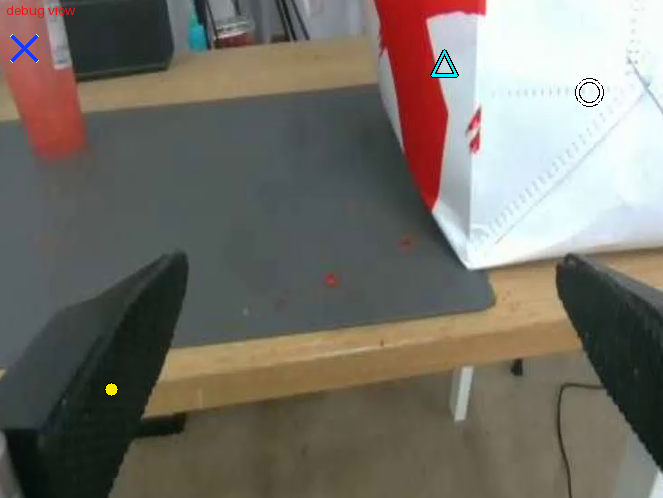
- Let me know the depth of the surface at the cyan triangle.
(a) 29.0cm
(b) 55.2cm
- (a)
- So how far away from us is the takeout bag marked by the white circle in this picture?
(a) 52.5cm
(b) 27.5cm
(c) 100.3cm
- (b)
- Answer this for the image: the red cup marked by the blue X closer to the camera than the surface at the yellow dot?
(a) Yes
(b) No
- (b)
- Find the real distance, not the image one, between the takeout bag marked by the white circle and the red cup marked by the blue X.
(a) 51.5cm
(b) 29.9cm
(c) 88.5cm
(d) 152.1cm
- (a)
